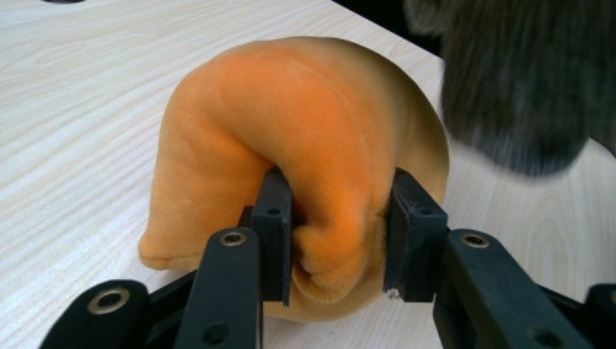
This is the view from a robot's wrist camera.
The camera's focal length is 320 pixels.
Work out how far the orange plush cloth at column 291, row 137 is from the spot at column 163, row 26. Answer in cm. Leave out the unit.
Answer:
27
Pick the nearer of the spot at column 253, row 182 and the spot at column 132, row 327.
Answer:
spot at column 132, row 327
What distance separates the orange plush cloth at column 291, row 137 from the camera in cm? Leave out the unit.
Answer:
8
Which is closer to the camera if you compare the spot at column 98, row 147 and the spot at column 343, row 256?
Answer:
spot at column 343, row 256
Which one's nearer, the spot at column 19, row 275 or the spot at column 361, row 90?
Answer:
spot at column 361, row 90
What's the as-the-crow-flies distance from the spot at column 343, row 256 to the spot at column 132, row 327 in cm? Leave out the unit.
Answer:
5
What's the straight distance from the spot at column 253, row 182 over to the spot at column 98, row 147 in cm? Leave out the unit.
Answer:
14
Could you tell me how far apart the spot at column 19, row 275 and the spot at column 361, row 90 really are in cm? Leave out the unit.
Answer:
17
